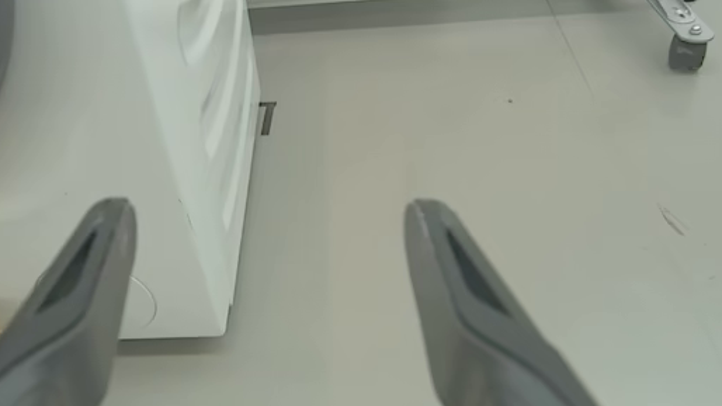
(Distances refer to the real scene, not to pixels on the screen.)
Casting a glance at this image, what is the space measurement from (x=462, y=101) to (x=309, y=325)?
1.427ft

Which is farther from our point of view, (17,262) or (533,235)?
(533,235)

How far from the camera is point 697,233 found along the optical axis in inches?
30.06

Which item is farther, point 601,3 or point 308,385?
point 601,3

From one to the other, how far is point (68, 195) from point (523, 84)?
673 millimetres

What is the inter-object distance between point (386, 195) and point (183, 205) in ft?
1.11

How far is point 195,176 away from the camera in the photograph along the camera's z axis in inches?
22.12

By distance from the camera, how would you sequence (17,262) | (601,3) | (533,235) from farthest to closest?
(601,3), (533,235), (17,262)

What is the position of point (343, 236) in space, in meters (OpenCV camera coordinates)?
(-0.022, 0.037, 0.780)

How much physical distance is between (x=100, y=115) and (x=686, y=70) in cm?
80.9

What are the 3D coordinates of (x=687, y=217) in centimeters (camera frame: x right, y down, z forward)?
(33.6, 1.5, 78.4)

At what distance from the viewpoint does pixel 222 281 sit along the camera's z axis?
0.64m

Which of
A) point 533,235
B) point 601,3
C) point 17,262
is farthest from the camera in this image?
point 601,3

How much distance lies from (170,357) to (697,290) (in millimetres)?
506

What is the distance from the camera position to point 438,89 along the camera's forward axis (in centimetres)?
100.3

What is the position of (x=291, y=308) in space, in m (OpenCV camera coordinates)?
(-0.072, 0.107, 0.699)

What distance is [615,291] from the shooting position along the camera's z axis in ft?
2.32

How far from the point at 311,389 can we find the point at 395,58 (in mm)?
601

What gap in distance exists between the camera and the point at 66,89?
0.46m

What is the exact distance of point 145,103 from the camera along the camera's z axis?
47.1cm

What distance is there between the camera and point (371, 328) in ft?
2.22

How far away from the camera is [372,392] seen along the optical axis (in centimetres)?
62.0

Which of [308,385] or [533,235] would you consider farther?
[533,235]
